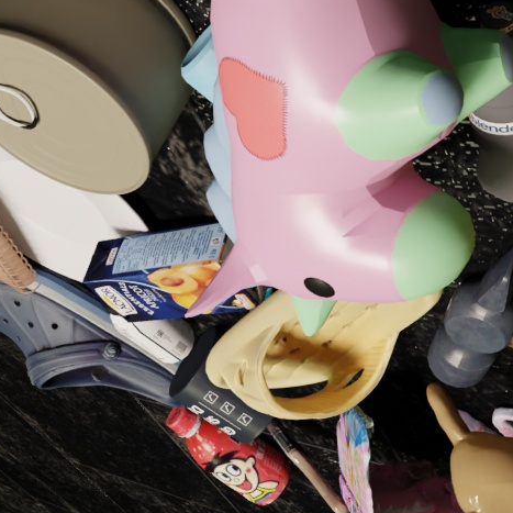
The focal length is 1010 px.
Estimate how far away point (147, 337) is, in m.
0.827
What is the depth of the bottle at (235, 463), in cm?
104.8
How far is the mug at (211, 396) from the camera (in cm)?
88.8
